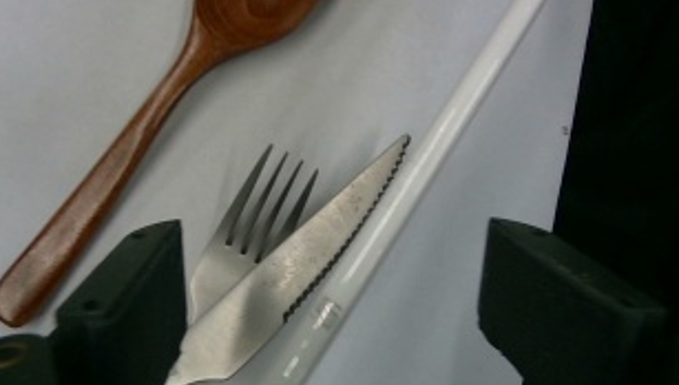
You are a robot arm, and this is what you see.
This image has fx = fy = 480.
Prompt: am i right that pixel [151, 348] is further from camera than pixel [1, 102]
(yes/no)
Response: no

Prompt: Depth reading at pixel [567, 368] (mm)? Reply in plain English.
Response: From the look of it, pixel [567, 368] is 76 millimetres from the camera.

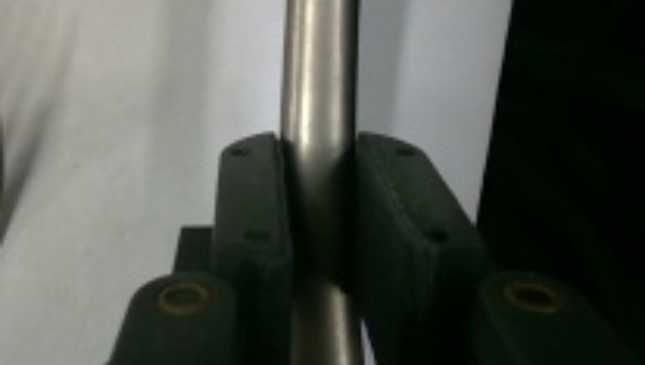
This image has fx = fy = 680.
Prompt: am i right that pixel [397, 319] is further from camera than pixel [241, 23]
(yes/no)
Response: no

Prompt: Depth reading at pixel [581, 235] (mm)? Reply in plain English.
Response: From the look of it, pixel [581, 235] is 203 millimetres from the camera.

